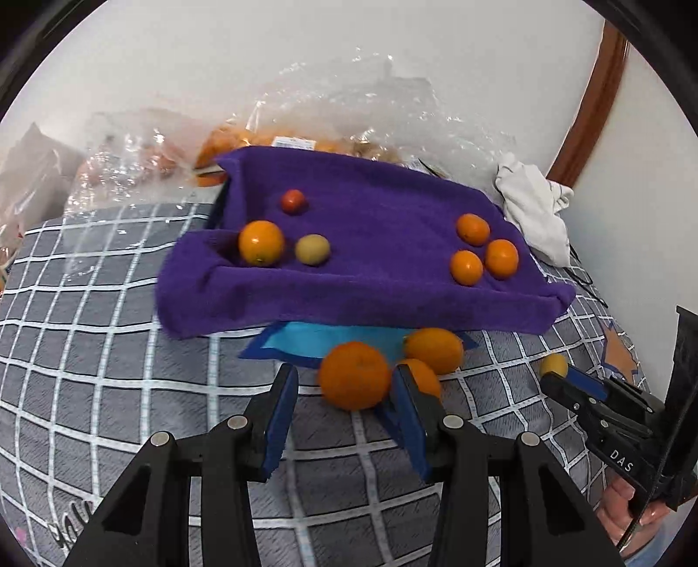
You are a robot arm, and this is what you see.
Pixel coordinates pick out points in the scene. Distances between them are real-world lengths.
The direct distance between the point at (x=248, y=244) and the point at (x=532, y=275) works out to 284 mm.
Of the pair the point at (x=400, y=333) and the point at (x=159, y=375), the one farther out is the point at (x=400, y=333).
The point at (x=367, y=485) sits 121 mm from the camera.
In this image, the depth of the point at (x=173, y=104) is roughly 272 mm.
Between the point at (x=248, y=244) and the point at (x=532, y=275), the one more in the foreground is the point at (x=248, y=244).
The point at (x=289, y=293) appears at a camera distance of 157 mm.
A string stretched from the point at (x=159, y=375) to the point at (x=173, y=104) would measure 422 mm.
